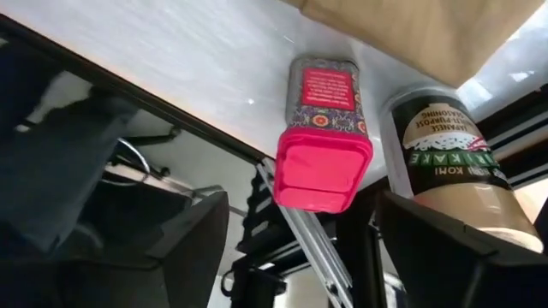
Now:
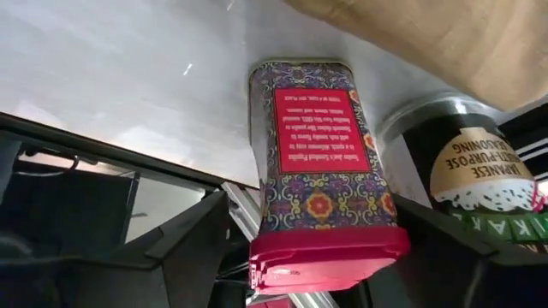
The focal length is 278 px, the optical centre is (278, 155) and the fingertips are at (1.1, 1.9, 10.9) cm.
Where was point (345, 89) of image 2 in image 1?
[349, 73]
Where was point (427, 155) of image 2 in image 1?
[405, 121]
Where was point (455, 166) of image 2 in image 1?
[420, 125]
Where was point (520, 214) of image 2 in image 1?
[457, 151]
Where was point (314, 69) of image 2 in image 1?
[332, 61]
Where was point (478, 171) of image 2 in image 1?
[435, 127]
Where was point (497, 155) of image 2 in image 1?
[453, 119]
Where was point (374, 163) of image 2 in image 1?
[358, 108]
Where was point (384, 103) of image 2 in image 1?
[381, 91]
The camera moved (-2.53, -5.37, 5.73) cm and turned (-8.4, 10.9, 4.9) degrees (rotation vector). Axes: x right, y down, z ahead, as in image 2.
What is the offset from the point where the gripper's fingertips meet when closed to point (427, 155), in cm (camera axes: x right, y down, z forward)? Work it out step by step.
In image 1: (405, 121)
Lens distortion: small
Without the rotation = (405, 121) rotated by (8.4, -10.9, -4.9) degrees = (343, 74)
Disparity in x = 343 - 427 = -84 px
Pixels from centre = 343 - 278 = 65 px
Depth = (focal length * move right - pixels from centre * move ahead) / disparity = (278 * (-2.53) - 65 * 5.73) / (-84) = (-703.34 - 372.45) / (-84) = -1075.79 / (-84) = 12.8 cm
Right of the camera = (x - centre x) * depth / focal length = (427 - 278) * 12.8 / 278 = 6.9 cm
Down from the camera = (y - centre y) * depth / focal length = (155 - 155) * 12.8 / 278 = 0.0 cm
Offset = (right, down, depth) - fingertips = (6.9, 0.0, 12.8) - (1.1, 1.9, 10.9) = (5.8, -1.9, 1.9) cm
Is that point where the fingertips would close? no
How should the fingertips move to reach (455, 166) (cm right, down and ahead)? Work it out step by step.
In image 1: (420, 125)
Lens distortion: small
Without the rotation = (420, 125) rotated by (8.4, -10.9, -4.9) degrees = (357, 77)
Disparity in x = 357 - 455 = -98 px
Pixels from centre = 357 - 278 = 79 px
Depth = (focal length * move right - pixels from centre * move ahead) / disparity = (278 * (-2.53) - 79 * 5.73) / (-98) = (-703.34 - 452.67) / (-98) = -1156.01 / (-98) = 11.8 cm
Right of the camera = (x - centre x) * depth / focal length = (455 - 278) * 11.8 / 278 = 7.5 cm
Down from the camera = (y - centre y) * depth / focal length = (166 - 155) * 11.8 / 278 = 0.5 cm
Offset = (right, down, depth) - fingertips = (7.5, 0.5, 11.8) - (1.1, 1.9, 10.9) = (6.4, -1.4, 0.9) cm
Is that point where the fingertips would close? no
